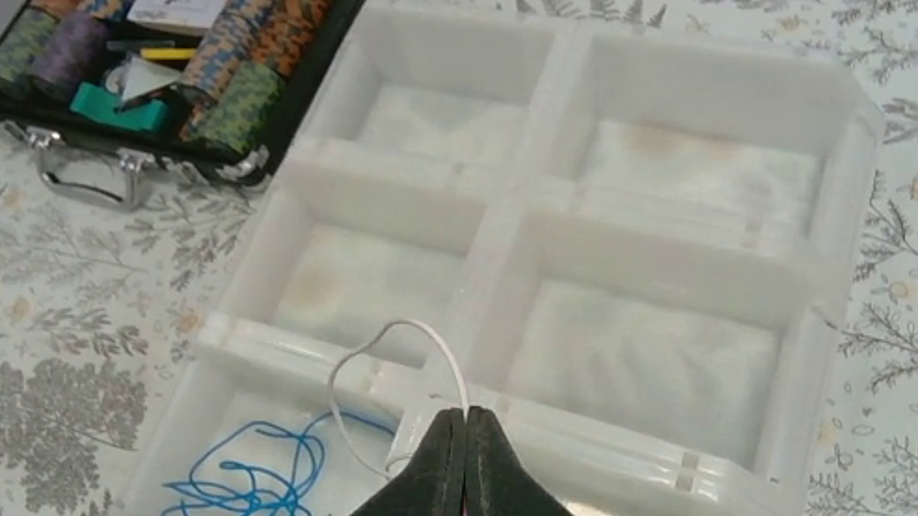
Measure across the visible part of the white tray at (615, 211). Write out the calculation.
Physical span ≈ 34.6 cm
Edges: (237, 268), (837, 336)
Span in pixels = √((837 − 237)² + (336 − 268)²) = 604 px
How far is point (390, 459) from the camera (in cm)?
35.1
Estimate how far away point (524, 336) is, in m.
0.44
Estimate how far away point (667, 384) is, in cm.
41.4
